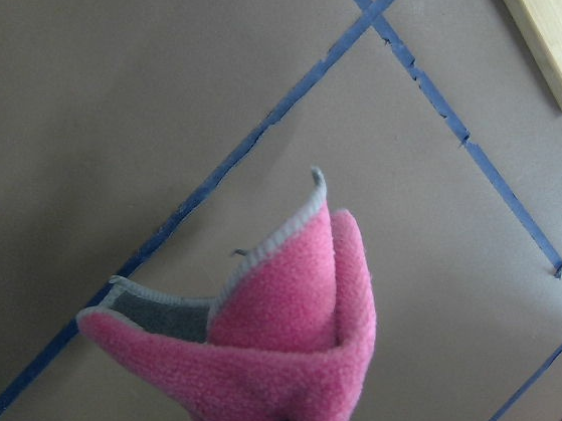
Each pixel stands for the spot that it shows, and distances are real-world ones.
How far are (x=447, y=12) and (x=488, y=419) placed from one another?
392 mm

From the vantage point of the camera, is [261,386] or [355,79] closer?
[261,386]

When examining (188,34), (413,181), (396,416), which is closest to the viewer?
(188,34)

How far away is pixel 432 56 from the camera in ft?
1.098

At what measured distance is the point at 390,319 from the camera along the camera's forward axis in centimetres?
39.8

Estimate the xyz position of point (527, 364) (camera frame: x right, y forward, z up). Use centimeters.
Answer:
(24.6, 46.9, -15.4)

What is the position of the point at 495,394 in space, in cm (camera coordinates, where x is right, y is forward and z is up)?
(21.3, 46.8, -18.3)

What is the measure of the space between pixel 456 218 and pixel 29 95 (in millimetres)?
321

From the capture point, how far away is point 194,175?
310mm

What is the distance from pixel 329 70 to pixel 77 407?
0.292 metres

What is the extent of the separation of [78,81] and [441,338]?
358 mm

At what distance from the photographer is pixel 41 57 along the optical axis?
0.263m

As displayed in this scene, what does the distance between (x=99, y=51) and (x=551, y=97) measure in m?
0.341

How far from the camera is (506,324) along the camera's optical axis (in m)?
0.442

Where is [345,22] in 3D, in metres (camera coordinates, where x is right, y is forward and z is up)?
(0.043, 0.308, 0.125)

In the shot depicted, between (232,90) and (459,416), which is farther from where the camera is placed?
(459,416)

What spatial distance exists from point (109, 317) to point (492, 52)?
322 mm

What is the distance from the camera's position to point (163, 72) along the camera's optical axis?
0.284 m

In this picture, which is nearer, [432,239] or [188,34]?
[188,34]

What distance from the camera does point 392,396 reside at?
42.9 centimetres

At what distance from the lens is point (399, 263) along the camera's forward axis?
383 millimetres

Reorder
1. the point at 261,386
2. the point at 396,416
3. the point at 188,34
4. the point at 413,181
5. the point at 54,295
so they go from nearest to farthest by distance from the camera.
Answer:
1. the point at 261,386
2. the point at 188,34
3. the point at 54,295
4. the point at 413,181
5. the point at 396,416

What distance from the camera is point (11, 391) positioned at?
1.015 ft
